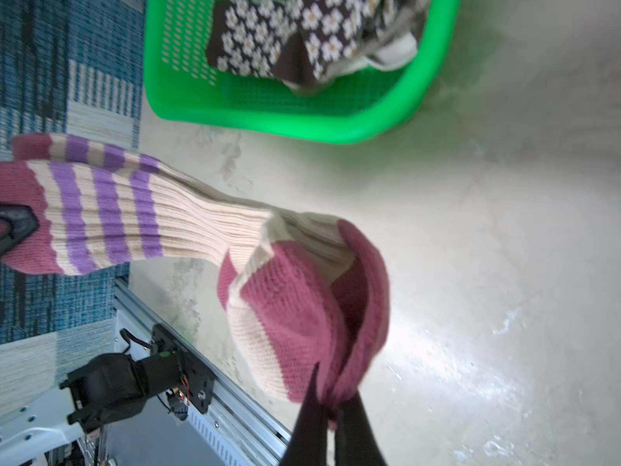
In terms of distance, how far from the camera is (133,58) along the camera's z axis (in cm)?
61.1

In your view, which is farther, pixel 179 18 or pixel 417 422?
pixel 179 18

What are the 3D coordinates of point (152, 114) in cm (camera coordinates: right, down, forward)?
(-32.2, -22.7, 56.5)

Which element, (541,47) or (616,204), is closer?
(616,204)

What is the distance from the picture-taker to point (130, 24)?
593 millimetres

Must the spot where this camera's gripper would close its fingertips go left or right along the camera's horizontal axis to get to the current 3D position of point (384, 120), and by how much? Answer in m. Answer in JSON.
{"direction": "right", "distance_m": 0.043}

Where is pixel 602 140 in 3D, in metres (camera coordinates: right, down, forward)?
(0.206, -0.061, 0.167)

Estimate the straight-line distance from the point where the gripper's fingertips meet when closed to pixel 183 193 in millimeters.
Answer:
129

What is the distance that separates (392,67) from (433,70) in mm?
105

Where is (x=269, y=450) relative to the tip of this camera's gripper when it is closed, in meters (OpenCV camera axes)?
(-0.064, 0.238, 0.286)

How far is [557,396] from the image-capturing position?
18.6cm

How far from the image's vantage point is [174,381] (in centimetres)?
48.4

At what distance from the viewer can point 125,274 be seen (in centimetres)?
70.8

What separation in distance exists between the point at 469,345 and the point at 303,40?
31.2 centimetres

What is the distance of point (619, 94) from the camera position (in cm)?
16.1

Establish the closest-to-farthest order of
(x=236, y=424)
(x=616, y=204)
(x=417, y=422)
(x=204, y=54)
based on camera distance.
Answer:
(x=616, y=204) < (x=417, y=422) < (x=204, y=54) < (x=236, y=424)

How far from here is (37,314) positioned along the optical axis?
0.60 metres

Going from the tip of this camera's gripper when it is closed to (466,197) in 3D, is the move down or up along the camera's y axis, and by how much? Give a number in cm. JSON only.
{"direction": "up", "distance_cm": 7.9}

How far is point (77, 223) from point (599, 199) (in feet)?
1.21

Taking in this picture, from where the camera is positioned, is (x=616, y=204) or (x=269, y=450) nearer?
(x=616, y=204)

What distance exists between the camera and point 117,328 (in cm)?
69.4

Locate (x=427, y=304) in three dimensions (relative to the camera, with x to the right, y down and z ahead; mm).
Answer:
(113, 63, 242)

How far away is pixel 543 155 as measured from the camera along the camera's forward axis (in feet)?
0.61

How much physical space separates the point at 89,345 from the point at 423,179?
84.6cm

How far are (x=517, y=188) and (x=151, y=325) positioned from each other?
0.67 meters

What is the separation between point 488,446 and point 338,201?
252mm

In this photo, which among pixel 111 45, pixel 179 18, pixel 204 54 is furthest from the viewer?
pixel 111 45
